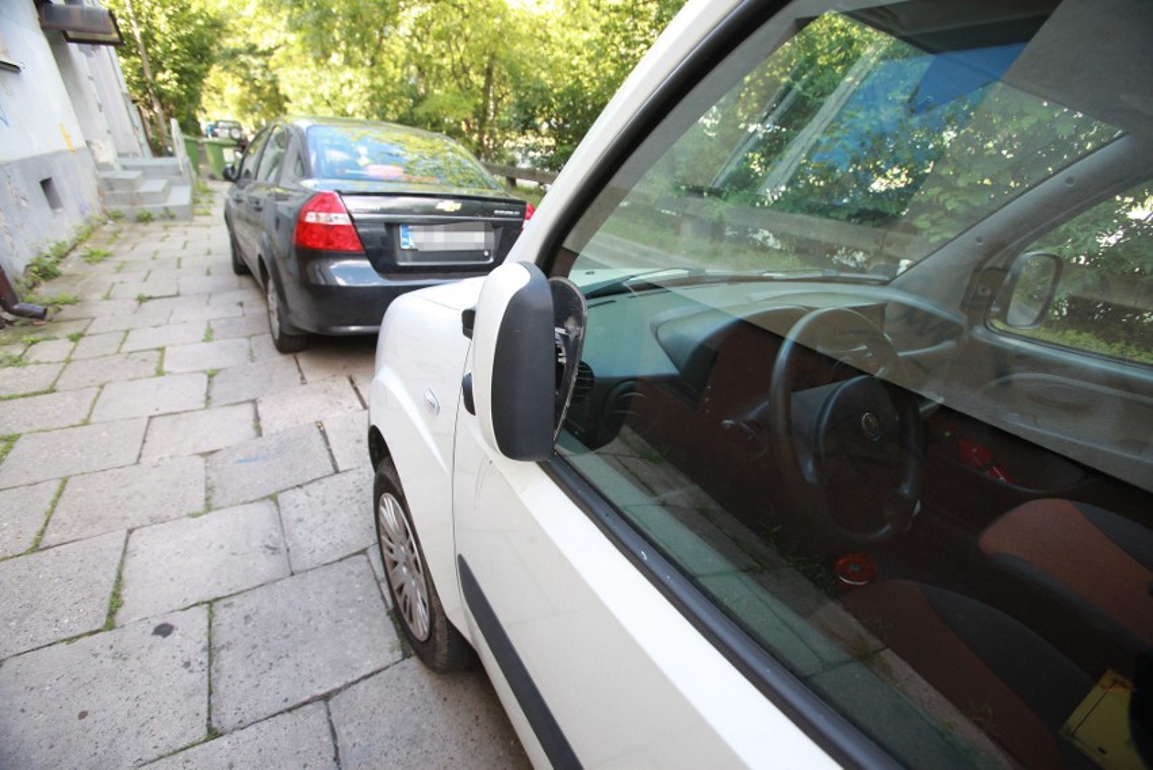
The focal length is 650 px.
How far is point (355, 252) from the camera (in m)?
3.183
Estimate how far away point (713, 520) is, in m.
1.144
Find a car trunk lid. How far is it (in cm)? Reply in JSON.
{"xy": [435, 230], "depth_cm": 330.6}
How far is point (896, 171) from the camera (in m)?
1.384
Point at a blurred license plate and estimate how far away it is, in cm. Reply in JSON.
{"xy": [447, 238], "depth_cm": 335.2}
